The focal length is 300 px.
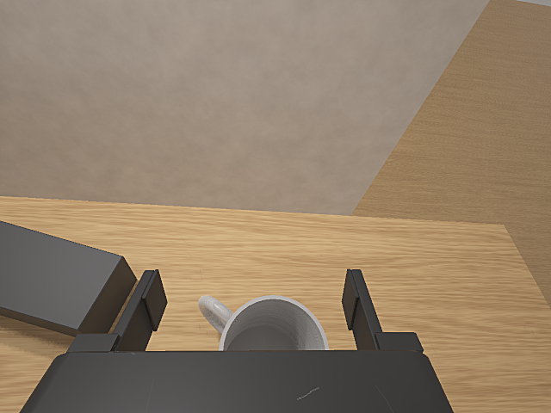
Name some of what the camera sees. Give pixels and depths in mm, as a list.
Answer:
- mug (264, 324): 297 mm
- box (60, 282): 245 mm

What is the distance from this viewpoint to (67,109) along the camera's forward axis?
0.646 meters

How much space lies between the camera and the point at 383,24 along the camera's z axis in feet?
1.726

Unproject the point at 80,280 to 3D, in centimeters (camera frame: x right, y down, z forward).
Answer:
(-16.3, 6.2, 24.9)

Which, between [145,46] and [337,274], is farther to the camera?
[145,46]

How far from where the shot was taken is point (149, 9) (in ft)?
1.619

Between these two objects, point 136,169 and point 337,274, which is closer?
point 337,274

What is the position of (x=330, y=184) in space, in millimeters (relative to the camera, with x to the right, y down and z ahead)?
(164, -66, 890)

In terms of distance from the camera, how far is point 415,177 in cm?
172.6

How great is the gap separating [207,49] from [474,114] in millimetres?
2362

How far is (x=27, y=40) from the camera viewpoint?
52.8 cm

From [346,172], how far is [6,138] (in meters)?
0.855

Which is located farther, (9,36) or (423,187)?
(423,187)

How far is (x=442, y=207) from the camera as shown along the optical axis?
1.620 metres

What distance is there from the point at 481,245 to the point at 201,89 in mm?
568

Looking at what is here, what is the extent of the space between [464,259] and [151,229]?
39.8cm

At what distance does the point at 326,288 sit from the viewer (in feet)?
1.109

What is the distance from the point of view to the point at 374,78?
24.06 inches
